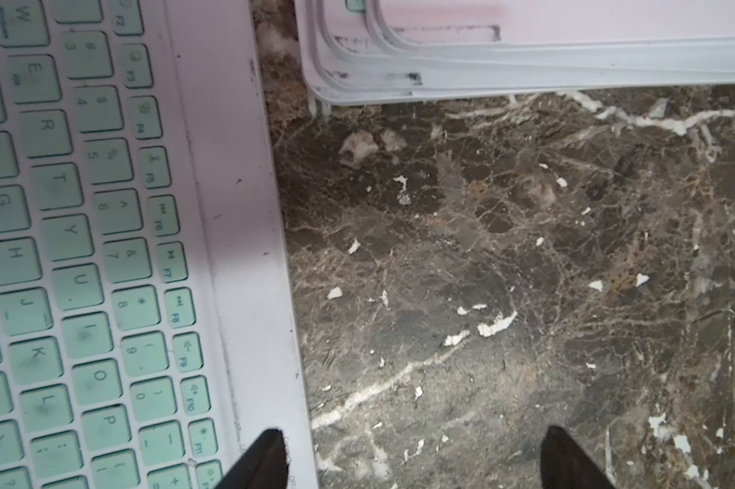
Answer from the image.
Where does the mint-green keypad at x=13, y=259 sit laterally compared with the fingertips? Don't use digits.
left: one hundred thirty-eight millimetres
Vertically, in the gripper's view, how far is the mint-green keypad at x=13, y=259 from the jaws' center line? Don't use digits.
up: fifteen millimetres
Along the gripper's pointing direction, how far is the fingertip plane from the mint-green keypad at x=13, y=259? Don't use digits.
fifty-six millimetres
